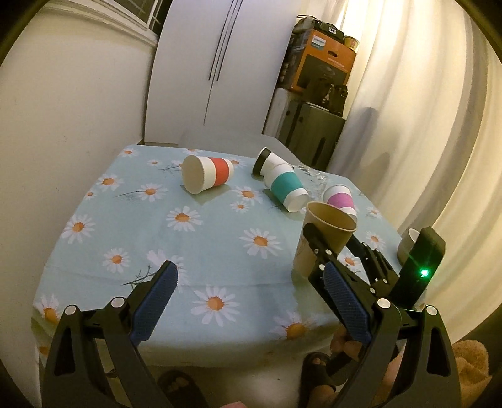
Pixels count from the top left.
If you stuck a marker halfway between the beige mug and the red-banded cup at <206, 175>, which side of the marker would the beige mug be on, left or right?
right
Suppose the beige mug gets flicked horizontally so it leaves the picture as soon as possible. Does it go right or left?
right
Poking the red-banded cup at <206, 175> so it drifts away from the teal-banded cup at <287, 188>: left or right side, as the camera sees it?
right
